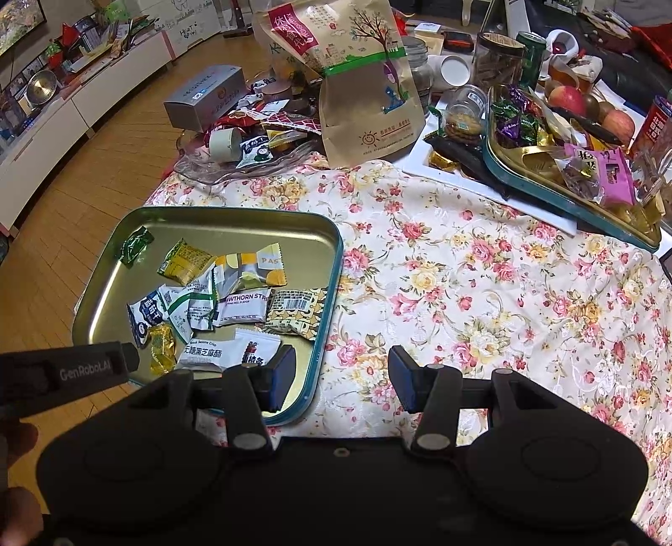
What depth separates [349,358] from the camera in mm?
265

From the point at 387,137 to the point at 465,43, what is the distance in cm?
38.3

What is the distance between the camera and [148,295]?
0.283 m

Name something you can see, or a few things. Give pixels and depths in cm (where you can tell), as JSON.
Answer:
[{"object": "clear dish", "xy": [252, 162]}, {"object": "tall paper bag", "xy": [366, 88], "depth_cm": 31.4}, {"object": "gold tin tray", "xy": [105, 290], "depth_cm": 31.0}]

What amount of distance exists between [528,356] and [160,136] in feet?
4.431

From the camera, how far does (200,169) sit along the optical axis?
1.183 ft

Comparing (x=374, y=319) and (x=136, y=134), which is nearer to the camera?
(x=374, y=319)

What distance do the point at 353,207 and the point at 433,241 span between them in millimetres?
95

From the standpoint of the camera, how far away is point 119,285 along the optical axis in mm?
318

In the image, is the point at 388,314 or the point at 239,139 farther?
the point at 239,139

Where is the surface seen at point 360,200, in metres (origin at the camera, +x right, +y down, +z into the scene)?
(0.018, -0.083, 0.338)

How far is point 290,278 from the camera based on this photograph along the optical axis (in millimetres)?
304

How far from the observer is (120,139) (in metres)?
1.077

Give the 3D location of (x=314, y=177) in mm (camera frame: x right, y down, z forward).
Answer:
(-33, -111, 339)

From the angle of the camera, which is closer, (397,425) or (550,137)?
(397,425)

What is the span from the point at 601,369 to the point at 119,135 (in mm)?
1769

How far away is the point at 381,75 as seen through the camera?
313 millimetres

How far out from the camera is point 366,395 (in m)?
0.247
